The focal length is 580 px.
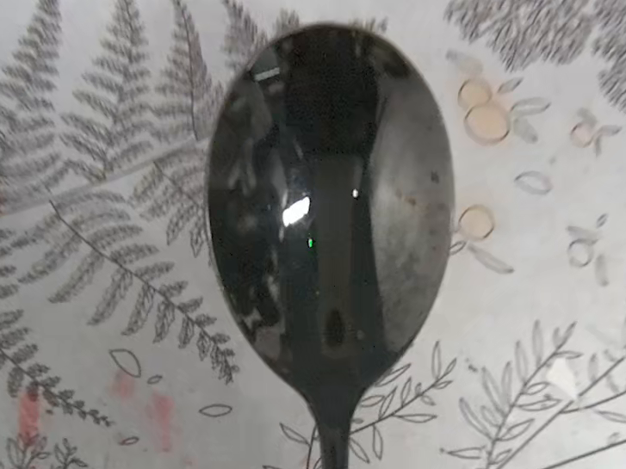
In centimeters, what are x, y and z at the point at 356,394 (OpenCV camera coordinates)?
(0.7, 2.4, 9.0)

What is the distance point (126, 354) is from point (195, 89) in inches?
2.36

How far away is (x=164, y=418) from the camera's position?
127 millimetres

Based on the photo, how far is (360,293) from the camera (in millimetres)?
86

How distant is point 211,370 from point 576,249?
9.0 centimetres

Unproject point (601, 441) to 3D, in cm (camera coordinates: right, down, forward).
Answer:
(6.7, 4.5, 13.0)

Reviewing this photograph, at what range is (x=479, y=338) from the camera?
0.13 m

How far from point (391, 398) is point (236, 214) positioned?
6.3cm

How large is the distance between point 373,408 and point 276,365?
0.147ft

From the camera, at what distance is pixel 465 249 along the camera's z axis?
0.450 feet

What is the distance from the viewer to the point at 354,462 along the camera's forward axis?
0.415 feet

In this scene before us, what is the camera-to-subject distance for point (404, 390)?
0.427 ft

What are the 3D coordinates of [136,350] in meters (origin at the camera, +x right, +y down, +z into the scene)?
(-0.039, 0.025, 0.129)

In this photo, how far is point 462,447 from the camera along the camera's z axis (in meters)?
0.13

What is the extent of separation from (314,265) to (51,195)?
79 mm

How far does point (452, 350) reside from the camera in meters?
0.13

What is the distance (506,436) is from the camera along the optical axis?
0.13 metres

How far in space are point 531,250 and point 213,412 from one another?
82 mm
